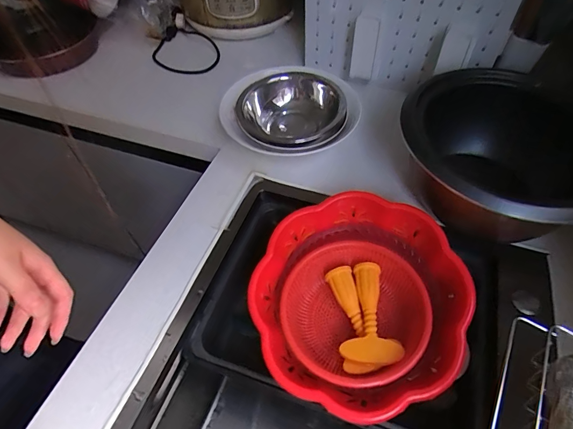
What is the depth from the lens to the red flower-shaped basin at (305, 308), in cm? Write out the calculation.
Opposite edges: (362, 191), (362, 424)
Physical span across the view ≈ 27.7 cm
Span in the image = 424 - 191 = 233 px
Focal length ≈ 370 px
Distance = focal length × physical span / span in the image = 370 × 27.7 / 233 = 44.0 cm
